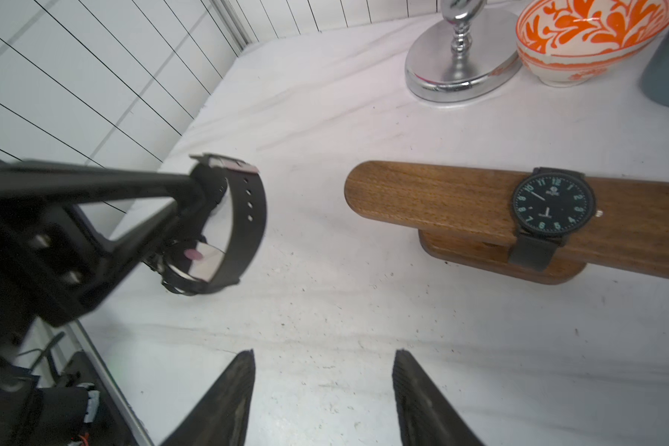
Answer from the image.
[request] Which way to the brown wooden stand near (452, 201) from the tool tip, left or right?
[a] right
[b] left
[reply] [a] right
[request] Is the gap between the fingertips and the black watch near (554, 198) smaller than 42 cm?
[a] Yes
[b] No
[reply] [a] Yes
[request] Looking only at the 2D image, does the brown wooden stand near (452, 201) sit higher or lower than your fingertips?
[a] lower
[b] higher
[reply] [b] higher
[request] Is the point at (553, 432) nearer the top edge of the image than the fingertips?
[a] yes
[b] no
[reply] [b] no
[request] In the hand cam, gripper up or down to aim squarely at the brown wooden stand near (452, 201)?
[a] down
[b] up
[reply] [b] up
